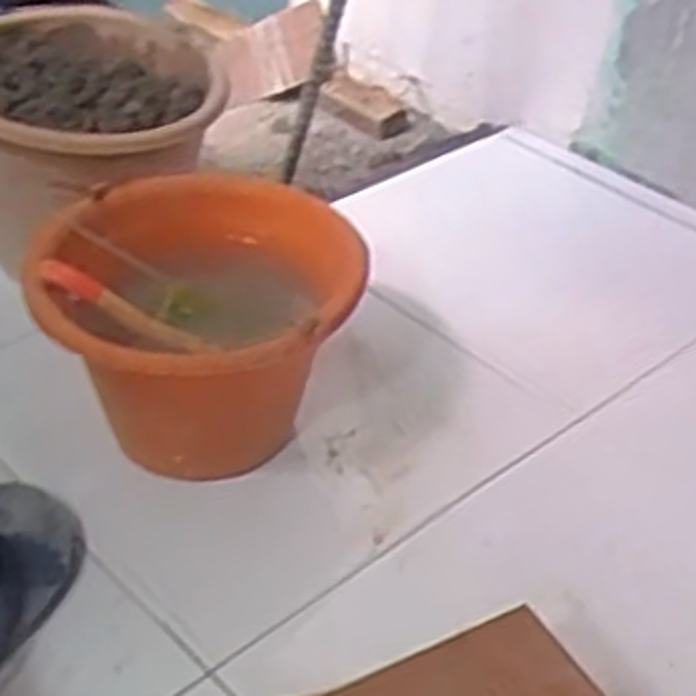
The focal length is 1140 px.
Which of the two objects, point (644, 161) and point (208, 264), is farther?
point (644, 161)

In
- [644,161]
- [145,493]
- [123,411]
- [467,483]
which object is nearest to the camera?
[123,411]

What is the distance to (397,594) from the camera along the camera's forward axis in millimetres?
836

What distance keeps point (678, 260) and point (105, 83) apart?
0.61 meters

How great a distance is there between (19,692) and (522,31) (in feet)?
3.50

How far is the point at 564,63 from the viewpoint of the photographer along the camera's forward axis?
1.47 m

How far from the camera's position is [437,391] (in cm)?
102.1

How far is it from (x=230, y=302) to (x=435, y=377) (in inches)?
8.55

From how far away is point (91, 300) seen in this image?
0.86 m

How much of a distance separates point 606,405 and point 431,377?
0.16 m

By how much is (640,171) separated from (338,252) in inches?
21.78

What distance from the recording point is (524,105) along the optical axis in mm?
1501

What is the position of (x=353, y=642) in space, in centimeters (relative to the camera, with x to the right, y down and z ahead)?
(0.4, 21.0, 80.8)

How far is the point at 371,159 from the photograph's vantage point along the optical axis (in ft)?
4.82

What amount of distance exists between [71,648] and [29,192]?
52.4 cm

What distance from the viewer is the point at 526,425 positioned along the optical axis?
3.269ft

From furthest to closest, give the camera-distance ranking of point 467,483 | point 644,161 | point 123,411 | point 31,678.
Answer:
point 644,161 → point 467,483 → point 123,411 → point 31,678

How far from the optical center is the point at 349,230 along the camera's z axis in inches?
36.27

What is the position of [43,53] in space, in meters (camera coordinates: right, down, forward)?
(-0.289, -0.279, 1.090)

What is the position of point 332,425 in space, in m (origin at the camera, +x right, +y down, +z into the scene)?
(-0.013, 0.066, 0.974)

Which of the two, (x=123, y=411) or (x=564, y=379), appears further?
(x=564, y=379)

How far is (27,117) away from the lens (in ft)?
3.28

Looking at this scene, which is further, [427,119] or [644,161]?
[427,119]
